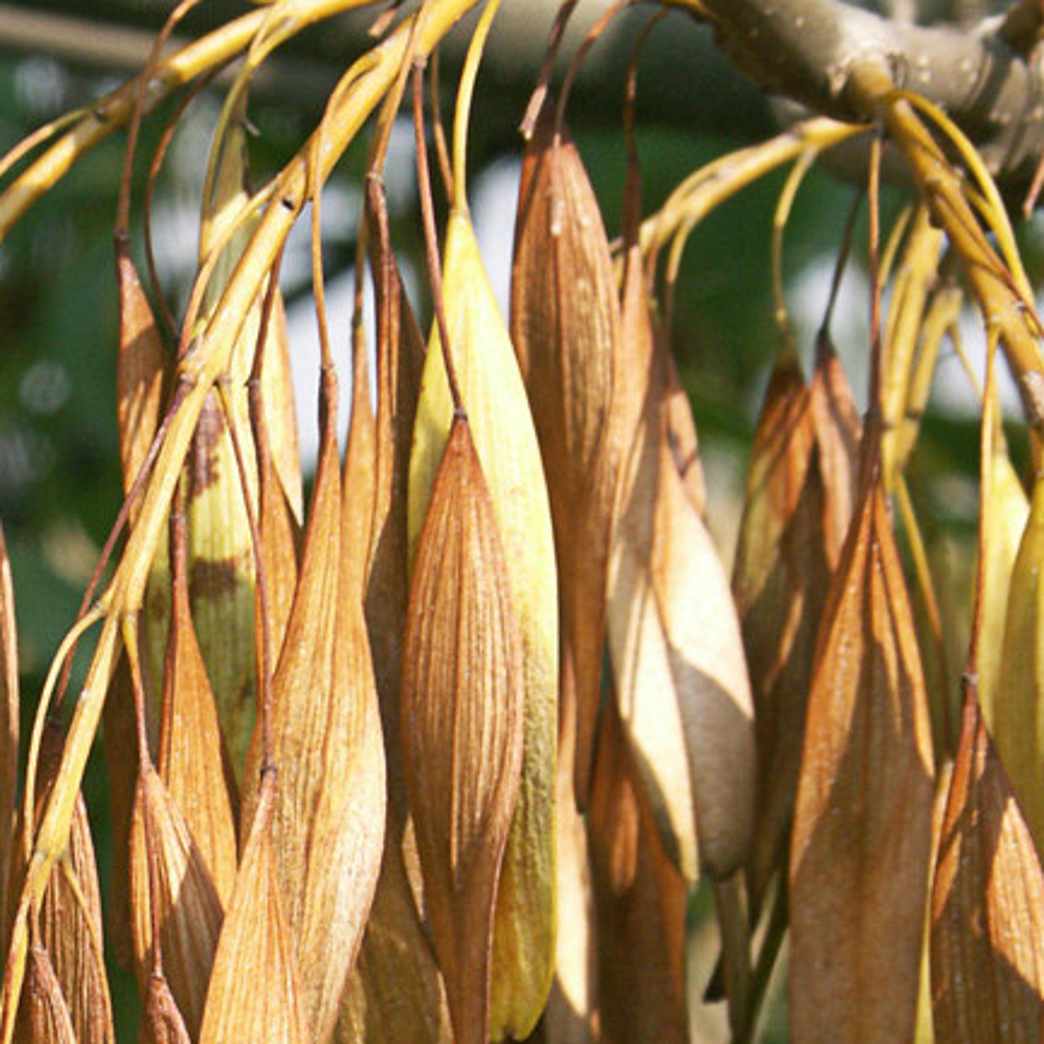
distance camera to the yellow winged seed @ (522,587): 6.9 inches
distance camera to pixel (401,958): 6.9 inches
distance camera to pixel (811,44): 7.9 inches
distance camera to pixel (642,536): 7.6 inches
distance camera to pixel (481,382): 7.0 inches
